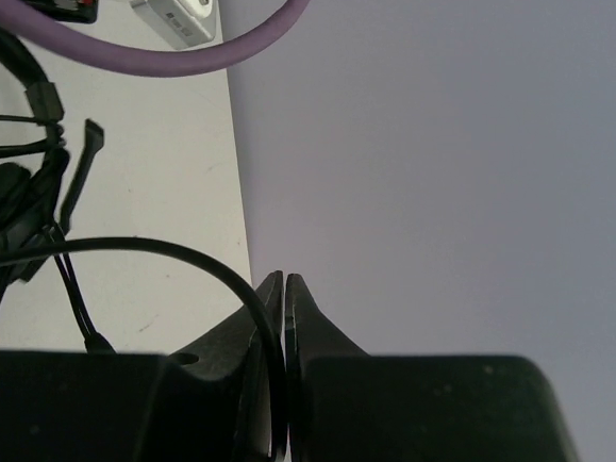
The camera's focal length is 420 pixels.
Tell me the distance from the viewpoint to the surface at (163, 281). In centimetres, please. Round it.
52 centimetres.
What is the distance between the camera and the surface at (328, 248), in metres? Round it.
0.64 metres.
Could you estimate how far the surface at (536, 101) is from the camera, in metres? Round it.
0.47 metres.
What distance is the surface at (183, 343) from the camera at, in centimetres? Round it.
56 centimetres.
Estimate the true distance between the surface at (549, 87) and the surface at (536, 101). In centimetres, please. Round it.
2 centimetres.
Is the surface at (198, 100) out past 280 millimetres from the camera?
Yes.
